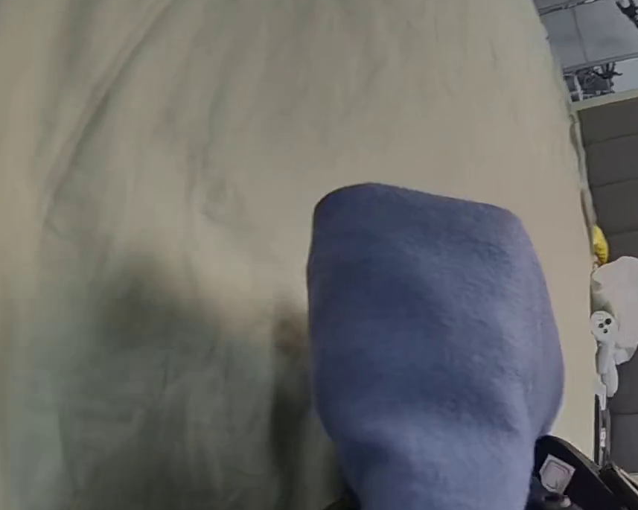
the surface at (115, 144) distance from the surface at (363, 26): 154 mm
camera-to-surface at (576, 190) distance: 779 mm
direct distance the surface at (435, 2)–the surface at (563, 25): 3333 mm
d(the surface at (128, 360), the surface at (576, 190)): 918 mm
range to the surface at (128, 360): 94 mm
lens-to-surface at (115, 144) distance: 100 mm
